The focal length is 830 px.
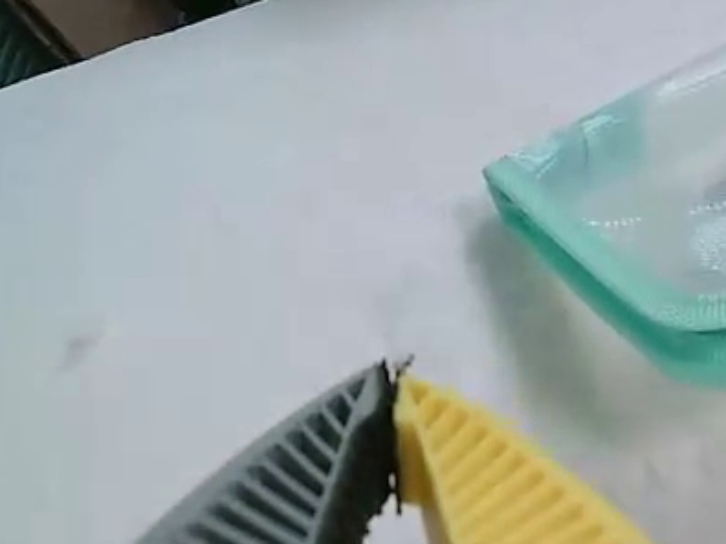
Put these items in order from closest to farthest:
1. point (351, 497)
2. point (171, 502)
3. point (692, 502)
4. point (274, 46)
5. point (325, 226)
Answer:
point (351, 497), point (692, 502), point (171, 502), point (325, 226), point (274, 46)

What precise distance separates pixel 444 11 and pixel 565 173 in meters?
0.15

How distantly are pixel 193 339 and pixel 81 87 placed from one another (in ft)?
0.70

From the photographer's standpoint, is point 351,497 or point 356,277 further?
point 356,277

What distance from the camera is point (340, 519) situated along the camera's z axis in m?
0.11

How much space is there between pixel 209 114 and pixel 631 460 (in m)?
0.26

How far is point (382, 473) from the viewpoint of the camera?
128 mm

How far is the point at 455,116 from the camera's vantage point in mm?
338

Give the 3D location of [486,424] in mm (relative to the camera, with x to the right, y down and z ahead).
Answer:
(18, 23, 123)

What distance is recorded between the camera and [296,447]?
0.394 feet

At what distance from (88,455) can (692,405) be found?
0.615ft

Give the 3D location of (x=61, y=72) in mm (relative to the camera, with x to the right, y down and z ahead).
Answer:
(-164, -110, 470)

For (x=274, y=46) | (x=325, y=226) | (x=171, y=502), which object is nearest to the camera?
(x=171, y=502)

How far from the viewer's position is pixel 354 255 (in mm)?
301

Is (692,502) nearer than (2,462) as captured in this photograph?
Yes

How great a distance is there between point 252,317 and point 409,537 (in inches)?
4.19

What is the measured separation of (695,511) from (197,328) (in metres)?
0.18

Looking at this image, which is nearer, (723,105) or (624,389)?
(624,389)

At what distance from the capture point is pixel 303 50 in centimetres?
41.0

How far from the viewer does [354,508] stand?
113mm

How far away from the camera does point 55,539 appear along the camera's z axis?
260 millimetres

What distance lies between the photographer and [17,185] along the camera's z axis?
1.327 ft

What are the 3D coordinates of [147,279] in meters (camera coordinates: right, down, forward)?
(-0.082, 0.003, 0.329)
